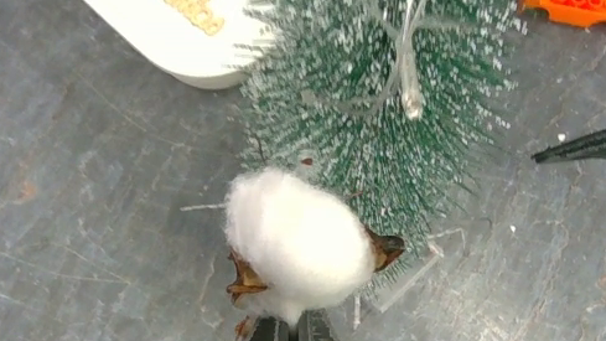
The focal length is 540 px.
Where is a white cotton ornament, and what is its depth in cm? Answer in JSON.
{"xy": [295, 232], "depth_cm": 10.5}
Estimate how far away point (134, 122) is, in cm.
47.0
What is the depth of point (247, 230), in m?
0.11
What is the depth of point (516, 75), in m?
0.49
